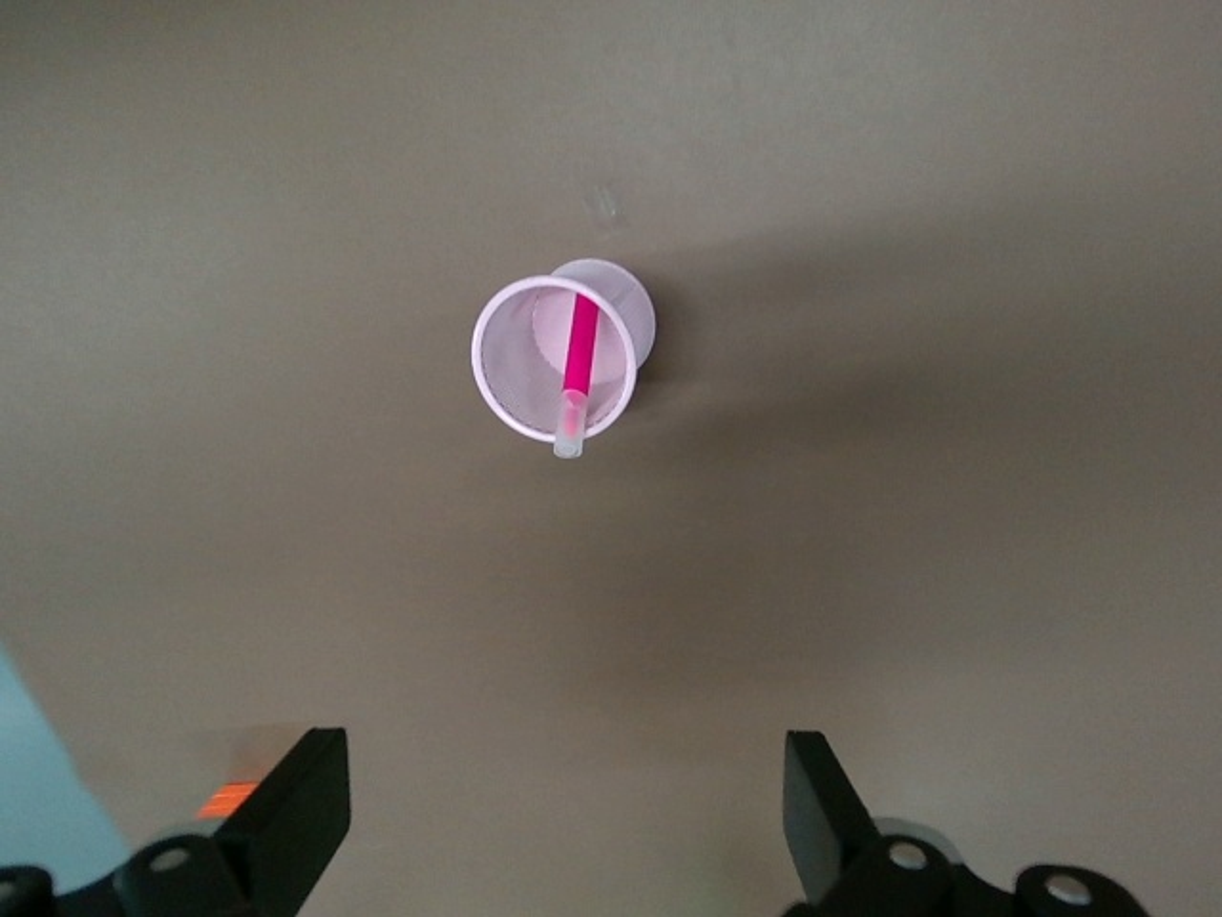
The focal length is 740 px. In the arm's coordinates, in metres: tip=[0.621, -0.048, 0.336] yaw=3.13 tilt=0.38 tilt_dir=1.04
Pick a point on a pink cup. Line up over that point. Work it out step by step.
Pink cup: pixel (512, 352)
Going straight down, the gripper lands at: (704, 349)
Offset right in the picture ~ -0.110 m
Offset up in the picture ~ 0.007 m
Picture right, in the arm's axes = (cos(yaw), sin(yaw)) = (cos(3.13), sin(3.13)) = (-1.000, 0.012)
Picture up, in the arm's axes = (-sin(yaw), cos(yaw)) = (-0.012, -1.000)
Move = offset right * picture right + offset up * picture up = -0.110 * (-1.000, 0.012) + 0.007 * (-0.012, -1.000) = (0.110, -0.008) m
Goal = tip + move = (0.621, -0.048) + (0.110, -0.008) = (0.731, -0.056) m
Length of the move = sqrt(0.110**2 + (-0.008)**2) = 0.110 m
Already lined up (within 0.02 m)? 0.110 >= 0.02, so no
